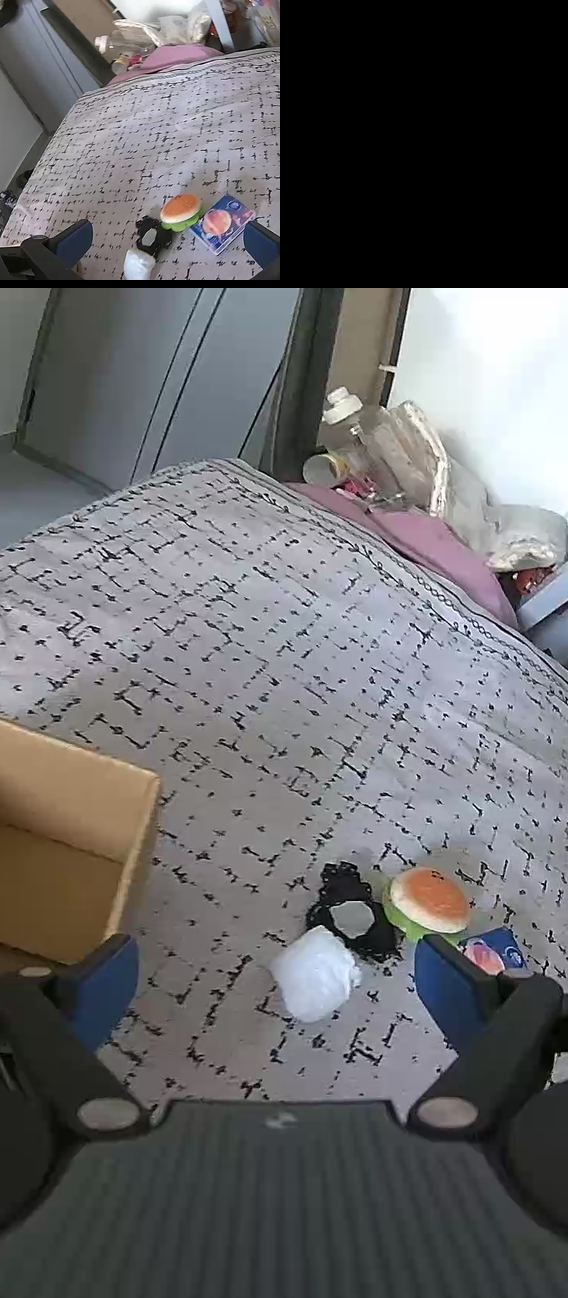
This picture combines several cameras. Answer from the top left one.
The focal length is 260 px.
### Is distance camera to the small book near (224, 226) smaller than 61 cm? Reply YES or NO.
YES

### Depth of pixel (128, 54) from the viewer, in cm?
The depth is 95.9 cm.

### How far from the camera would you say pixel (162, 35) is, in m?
I'd estimate 0.843 m.

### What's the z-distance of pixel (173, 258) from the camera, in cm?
Looks like 30.7 cm.

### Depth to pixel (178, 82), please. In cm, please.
Looks like 63.7 cm.

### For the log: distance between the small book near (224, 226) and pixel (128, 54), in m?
approx 0.814 m

